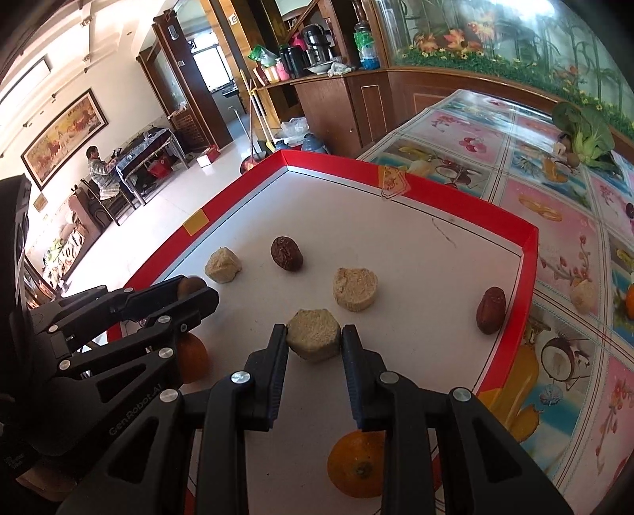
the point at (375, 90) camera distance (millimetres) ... 1024
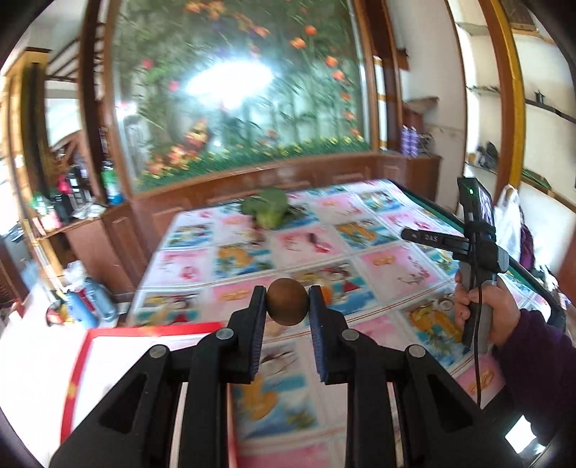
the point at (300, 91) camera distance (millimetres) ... 1189
